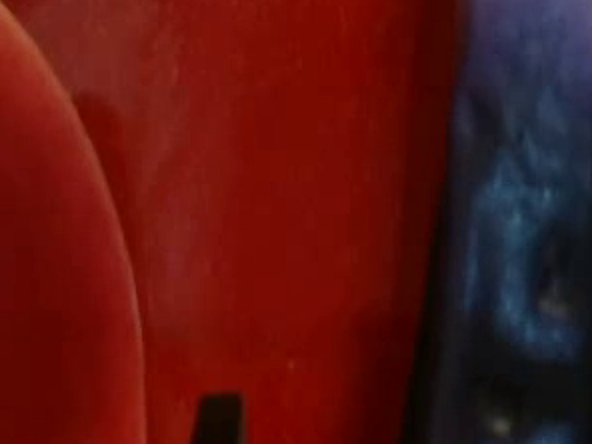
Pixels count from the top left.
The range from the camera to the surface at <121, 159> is 244 millimetres.
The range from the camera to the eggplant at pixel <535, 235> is 204 millimetres.
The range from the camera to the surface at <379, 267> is 238 millimetres.
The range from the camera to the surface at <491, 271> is 205 millimetres.
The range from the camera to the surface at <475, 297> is 205 millimetres.
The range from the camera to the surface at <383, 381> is 235 millimetres.
